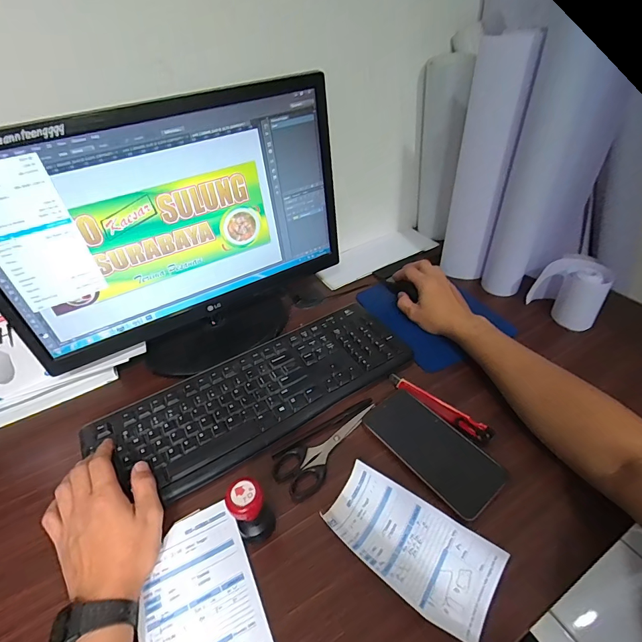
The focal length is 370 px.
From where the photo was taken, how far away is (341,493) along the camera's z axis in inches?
16.28

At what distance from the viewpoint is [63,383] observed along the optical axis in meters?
0.521

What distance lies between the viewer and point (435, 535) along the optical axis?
0.372 metres

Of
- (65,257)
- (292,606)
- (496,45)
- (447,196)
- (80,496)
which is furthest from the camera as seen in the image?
(447,196)

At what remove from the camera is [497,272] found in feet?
2.147

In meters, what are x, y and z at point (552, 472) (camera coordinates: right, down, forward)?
(0.259, 0.170, 0.418)

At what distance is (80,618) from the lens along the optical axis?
0.304 metres

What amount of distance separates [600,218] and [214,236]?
74.8 centimetres

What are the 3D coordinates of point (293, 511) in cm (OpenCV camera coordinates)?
(-2.9, 20.5, 40.2)

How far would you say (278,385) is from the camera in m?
0.512

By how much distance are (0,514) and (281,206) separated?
19.90 inches

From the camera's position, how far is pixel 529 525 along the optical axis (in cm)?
38.7

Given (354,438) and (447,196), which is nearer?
(354,438)

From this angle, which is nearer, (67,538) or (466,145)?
(67,538)

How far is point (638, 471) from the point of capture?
337 millimetres

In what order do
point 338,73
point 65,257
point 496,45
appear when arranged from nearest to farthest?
point 65,257 < point 496,45 < point 338,73

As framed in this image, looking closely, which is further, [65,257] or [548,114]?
[548,114]

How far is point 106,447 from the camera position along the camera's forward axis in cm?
41.0

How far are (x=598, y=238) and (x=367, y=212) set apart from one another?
0.482 m

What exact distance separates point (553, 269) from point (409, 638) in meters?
0.517

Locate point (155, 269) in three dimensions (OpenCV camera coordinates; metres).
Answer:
(-0.212, -0.066, 0.477)

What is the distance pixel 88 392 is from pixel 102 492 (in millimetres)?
239

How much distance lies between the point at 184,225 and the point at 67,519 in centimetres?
33.9
